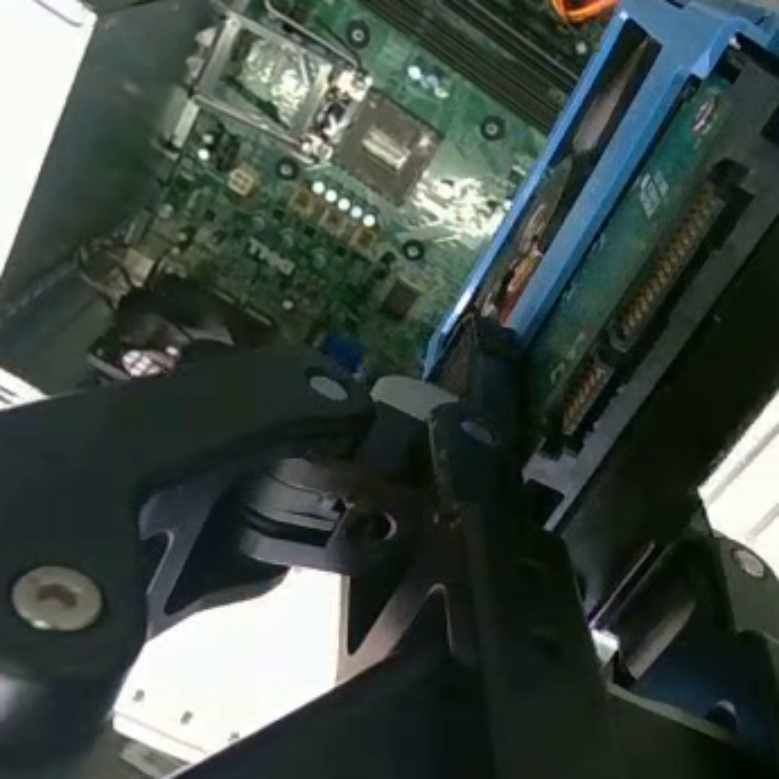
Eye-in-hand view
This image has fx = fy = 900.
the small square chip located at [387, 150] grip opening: 4.0 cm
